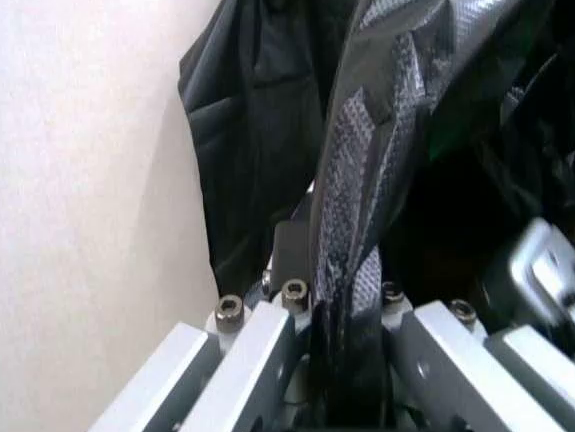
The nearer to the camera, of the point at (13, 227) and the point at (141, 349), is the point at (13, 227).
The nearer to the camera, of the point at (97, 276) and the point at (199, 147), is the point at (199, 147).
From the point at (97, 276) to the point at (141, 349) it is 9.1 cm.
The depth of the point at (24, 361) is 36.2 cm.
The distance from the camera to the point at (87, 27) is 32.3 cm.
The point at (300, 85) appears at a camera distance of 39.4 cm.
